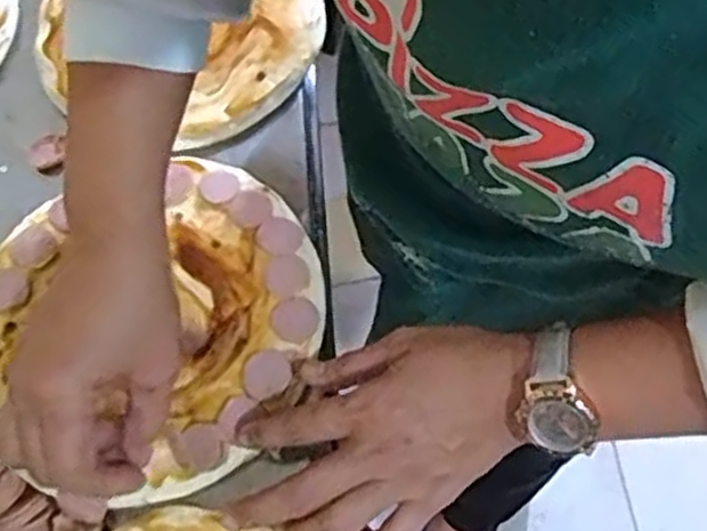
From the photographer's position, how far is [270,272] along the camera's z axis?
20.48 inches

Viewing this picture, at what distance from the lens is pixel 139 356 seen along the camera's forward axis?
40.7 cm

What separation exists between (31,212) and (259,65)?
17.7 centimetres

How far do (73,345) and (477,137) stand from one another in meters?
0.22

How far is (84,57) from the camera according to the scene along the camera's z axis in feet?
1.27

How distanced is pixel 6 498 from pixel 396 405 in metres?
0.21

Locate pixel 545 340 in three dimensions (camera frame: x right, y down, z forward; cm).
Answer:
(9.5, 3.5, 40.7)

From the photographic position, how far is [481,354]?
428mm

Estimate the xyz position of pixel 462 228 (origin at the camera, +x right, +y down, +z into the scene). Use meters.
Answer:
(0.059, -0.021, 0.436)

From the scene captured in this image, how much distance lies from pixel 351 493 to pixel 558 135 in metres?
0.24

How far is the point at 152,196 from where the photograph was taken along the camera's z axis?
1.356ft

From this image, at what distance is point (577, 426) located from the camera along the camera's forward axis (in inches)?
15.48

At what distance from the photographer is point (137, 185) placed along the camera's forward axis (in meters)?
0.41

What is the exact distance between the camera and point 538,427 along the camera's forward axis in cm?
40.2

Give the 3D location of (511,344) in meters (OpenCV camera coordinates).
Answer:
(0.082, 0.038, 0.425)

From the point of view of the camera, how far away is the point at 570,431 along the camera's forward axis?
396 mm
